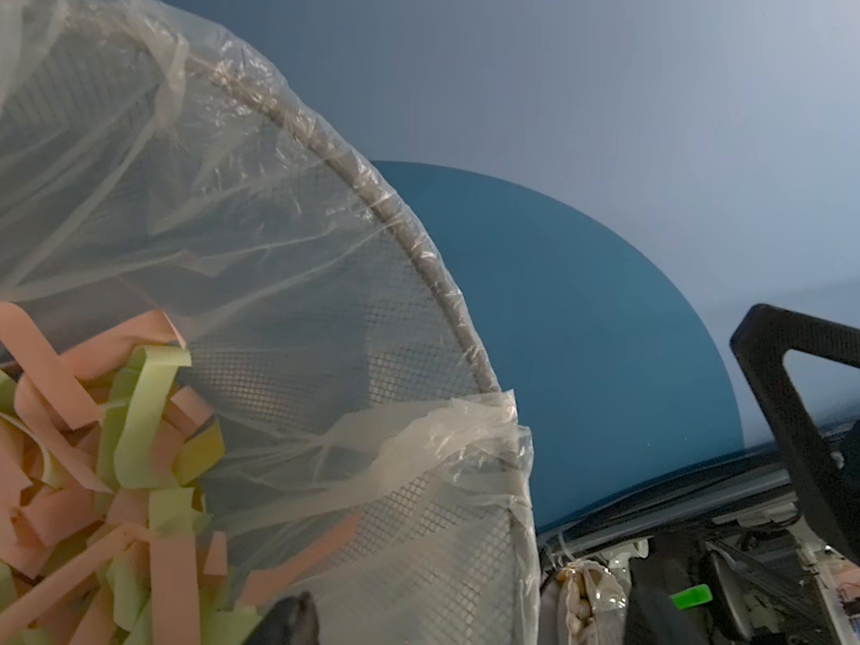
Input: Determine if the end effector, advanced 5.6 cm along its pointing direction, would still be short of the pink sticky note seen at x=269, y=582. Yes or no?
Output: Yes.
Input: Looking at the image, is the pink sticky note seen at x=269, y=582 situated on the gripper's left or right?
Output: Left.
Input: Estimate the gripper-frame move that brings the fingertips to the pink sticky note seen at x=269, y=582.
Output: Left 10.5 cm, down 16.0 cm, forward 11.7 cm.
